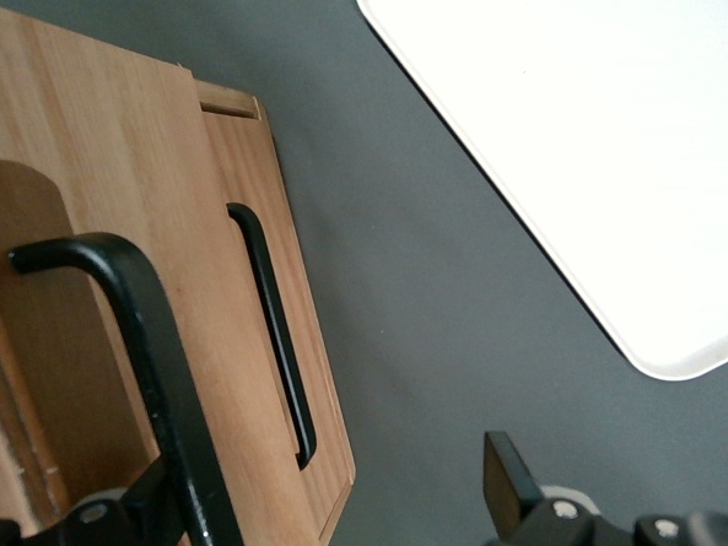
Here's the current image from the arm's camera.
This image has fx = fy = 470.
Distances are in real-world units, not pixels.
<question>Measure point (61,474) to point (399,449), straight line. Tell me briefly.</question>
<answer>336mm or so.</answer>
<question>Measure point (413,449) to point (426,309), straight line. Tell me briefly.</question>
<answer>134mm or so.</answer>
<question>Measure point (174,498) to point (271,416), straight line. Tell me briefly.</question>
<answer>110mm or so.</answer>
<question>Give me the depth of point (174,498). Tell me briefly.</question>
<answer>Point (174,498) sits about 118mm away.</answer>
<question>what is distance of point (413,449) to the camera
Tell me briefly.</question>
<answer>About 422mm from the camera.</answer>
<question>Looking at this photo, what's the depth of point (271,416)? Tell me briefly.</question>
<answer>Roughly 227mm.</answer>
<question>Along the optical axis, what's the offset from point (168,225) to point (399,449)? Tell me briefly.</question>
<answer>Estimated 231mm.</answer>
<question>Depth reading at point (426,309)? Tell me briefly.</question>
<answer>Its depth is about 386mm.</answer>
